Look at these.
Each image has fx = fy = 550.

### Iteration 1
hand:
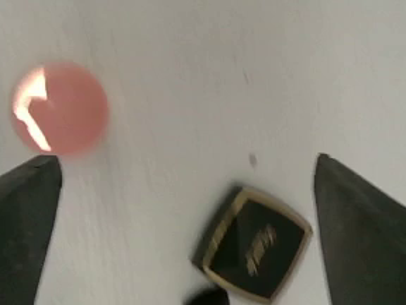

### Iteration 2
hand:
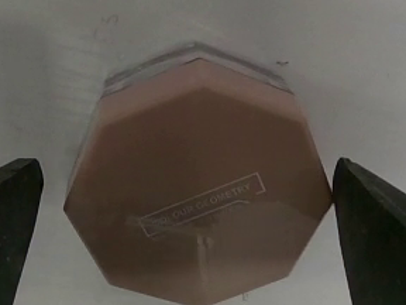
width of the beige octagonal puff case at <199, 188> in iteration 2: 62 millimeters
